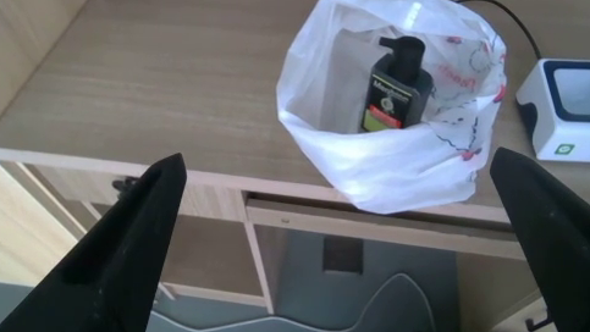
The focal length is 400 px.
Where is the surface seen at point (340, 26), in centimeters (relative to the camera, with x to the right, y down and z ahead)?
(6.1, -18.6, 54.3)

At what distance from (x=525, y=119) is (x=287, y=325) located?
0.791 metres

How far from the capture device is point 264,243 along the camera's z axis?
2.490 feet

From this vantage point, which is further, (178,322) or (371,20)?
(178,322)

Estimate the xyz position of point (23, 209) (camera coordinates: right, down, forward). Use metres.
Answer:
(-0.442, 0.071, 0.653)

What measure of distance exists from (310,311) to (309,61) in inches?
30.76

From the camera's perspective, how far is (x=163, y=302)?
1.104 m

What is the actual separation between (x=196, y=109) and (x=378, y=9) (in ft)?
0.862

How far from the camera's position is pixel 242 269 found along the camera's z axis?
40.26 inches

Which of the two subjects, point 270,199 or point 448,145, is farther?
point 270,199

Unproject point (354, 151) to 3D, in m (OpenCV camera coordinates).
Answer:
(0.057, -0.013, 0.381)

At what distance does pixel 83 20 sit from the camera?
2.126 ft

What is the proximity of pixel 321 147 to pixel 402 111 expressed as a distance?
0.388ft

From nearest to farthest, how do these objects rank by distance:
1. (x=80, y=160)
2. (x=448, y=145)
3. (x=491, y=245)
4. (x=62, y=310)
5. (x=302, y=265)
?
(x=62, y=310)
(x=448, y=145)
(x=80, y=160)
(x=491, y=245)
(x=302, y=265)

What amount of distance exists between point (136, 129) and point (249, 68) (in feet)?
0.586

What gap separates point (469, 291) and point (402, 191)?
73.1cm

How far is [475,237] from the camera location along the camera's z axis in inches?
21.05

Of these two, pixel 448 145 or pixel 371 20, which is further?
pixel 371 20

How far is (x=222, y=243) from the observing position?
1057 mm

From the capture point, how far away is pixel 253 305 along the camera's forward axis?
3.550 ft

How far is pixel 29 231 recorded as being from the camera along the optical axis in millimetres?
733

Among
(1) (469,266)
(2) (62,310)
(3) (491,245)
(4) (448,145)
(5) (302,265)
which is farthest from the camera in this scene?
(5) (302,265)

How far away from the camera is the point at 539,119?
47.8 cm
